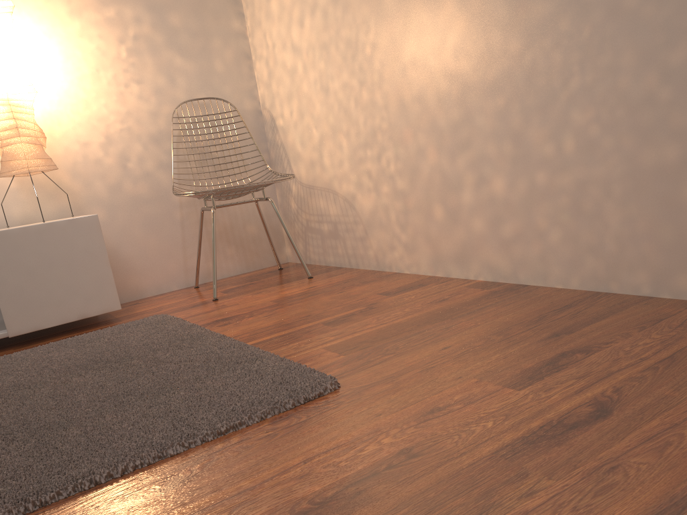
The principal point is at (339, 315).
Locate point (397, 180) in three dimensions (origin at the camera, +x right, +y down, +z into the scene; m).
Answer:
(0.23, -0.54, 2.38)

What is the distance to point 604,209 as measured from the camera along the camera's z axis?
1673mm

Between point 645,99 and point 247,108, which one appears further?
point 247,108

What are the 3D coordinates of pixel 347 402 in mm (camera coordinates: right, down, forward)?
(17, 183, 1238)

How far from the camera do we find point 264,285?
2725 mm

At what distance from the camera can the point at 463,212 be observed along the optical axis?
213cm

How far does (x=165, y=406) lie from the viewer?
4.37 ft

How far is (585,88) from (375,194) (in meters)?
1.04

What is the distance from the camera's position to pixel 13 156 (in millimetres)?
2317

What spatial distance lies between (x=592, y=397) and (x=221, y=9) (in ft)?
8.96

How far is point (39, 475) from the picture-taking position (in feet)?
3.54

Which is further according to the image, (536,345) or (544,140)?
(544,140)

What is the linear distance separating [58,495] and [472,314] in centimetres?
117

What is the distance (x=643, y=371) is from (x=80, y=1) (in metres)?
2.71

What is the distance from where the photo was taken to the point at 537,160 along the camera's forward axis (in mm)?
1816

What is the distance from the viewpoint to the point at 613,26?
1521 millimetres

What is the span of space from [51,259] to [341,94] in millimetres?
1357

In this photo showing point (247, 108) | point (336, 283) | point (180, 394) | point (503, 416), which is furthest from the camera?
point (247, 108)

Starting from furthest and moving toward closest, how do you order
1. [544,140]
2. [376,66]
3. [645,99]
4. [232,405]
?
[376,66] > [544,140] > [645,99] > [232,405]

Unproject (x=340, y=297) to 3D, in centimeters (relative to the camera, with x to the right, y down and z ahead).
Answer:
(0, -7, 224)

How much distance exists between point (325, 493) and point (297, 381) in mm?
463

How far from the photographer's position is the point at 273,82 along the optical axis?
9.74ft

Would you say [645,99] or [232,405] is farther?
[645,99]
